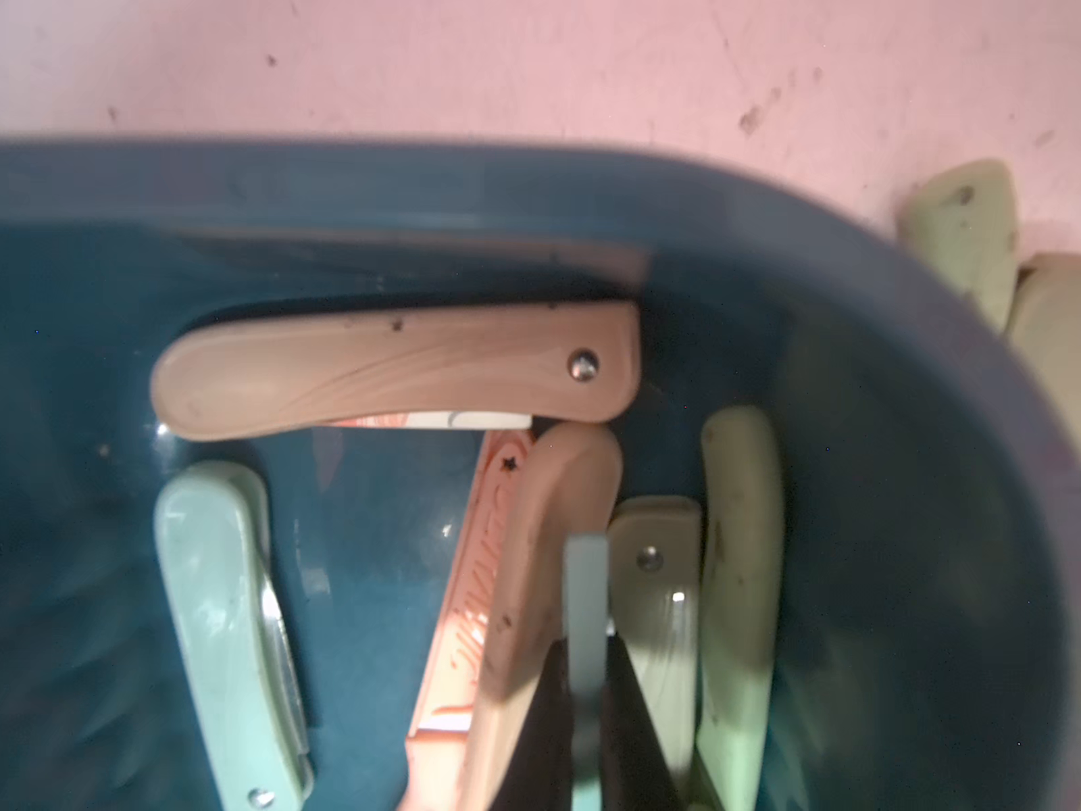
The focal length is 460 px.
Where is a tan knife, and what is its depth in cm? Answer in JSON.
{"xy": [265, 376], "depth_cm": 9.0}
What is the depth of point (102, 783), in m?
0.109
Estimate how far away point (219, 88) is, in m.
0.094
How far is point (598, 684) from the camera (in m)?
0.075
